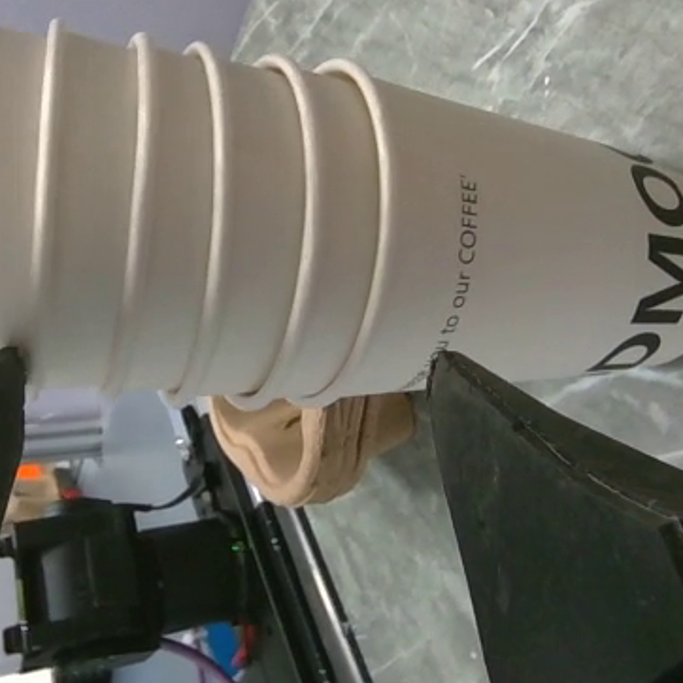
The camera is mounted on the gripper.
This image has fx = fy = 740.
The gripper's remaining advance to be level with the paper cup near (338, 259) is 1.3 cm.
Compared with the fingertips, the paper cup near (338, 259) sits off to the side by 2.1 cm to the right.
